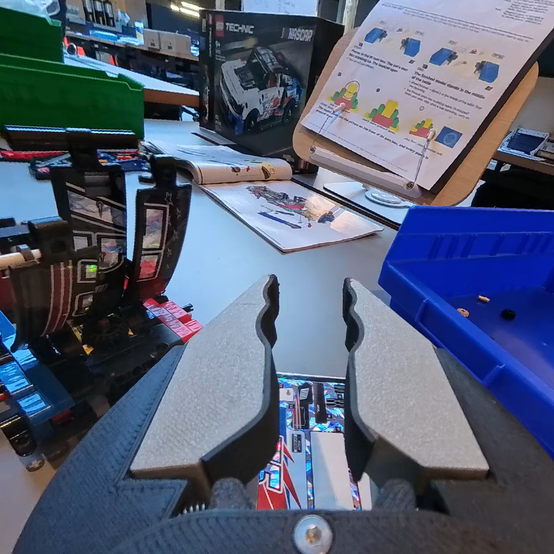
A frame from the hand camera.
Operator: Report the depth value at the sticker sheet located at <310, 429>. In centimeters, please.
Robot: 19.6
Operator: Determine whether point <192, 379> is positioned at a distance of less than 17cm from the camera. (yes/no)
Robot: yes
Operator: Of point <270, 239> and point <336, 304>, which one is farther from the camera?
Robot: point <270, 239>
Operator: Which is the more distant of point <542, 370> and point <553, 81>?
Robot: point <553, 81>
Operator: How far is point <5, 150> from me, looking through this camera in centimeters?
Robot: 56.3
